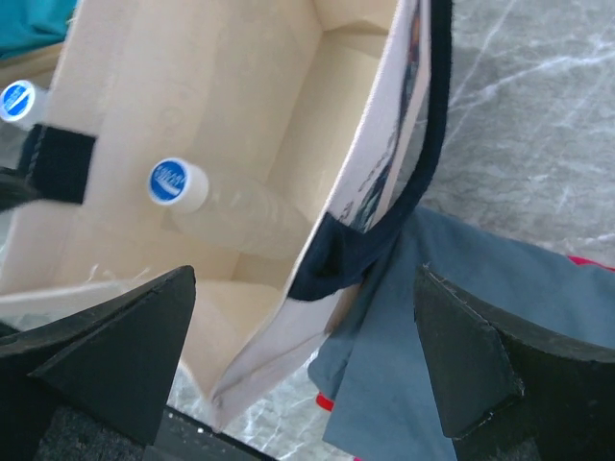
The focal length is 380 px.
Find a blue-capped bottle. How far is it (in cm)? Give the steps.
Pixel: (221, 206)
Edge pixels: (215, 244), (239, 174)
Apparent span = sqrt((239 - 215)^2 + (244 - 174)^2) = 74 px
True span ≈ 5.4 cm
Depth = focal length * true span / apparent span = 380 * 5.4 / 74 = 27.7 cm
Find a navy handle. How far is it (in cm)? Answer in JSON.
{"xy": [342, 252], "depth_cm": 16.1}
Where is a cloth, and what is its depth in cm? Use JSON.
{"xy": [370, 369], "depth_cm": 33.5}
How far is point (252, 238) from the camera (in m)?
0.299
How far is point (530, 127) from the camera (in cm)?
37.7
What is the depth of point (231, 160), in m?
0.341
